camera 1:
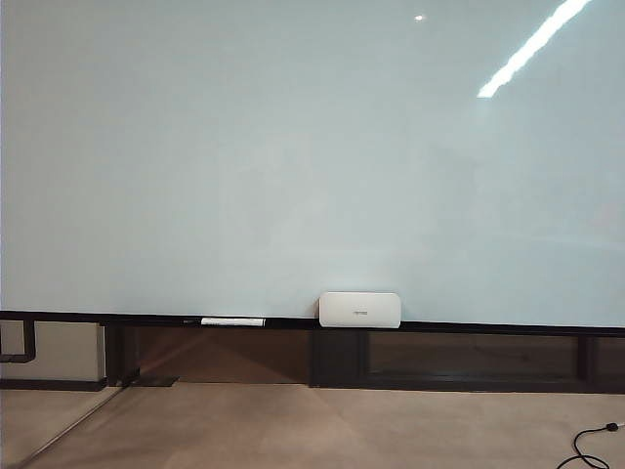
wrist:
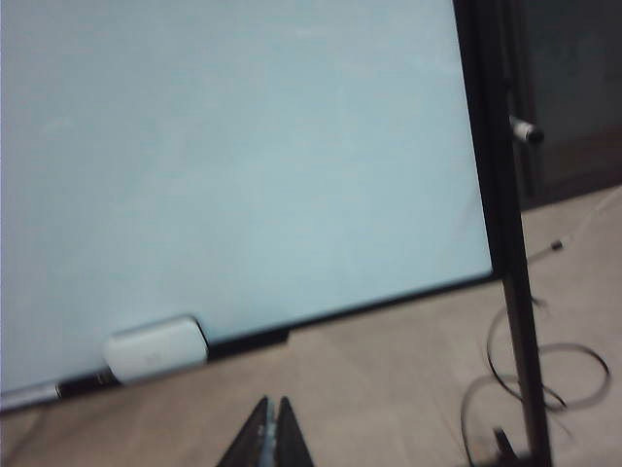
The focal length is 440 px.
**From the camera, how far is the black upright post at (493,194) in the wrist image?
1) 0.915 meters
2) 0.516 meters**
2

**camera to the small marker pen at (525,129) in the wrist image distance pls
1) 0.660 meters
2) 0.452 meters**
2

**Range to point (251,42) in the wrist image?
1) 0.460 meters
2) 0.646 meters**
1

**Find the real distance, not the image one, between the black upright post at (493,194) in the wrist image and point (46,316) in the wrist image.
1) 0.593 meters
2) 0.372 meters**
1

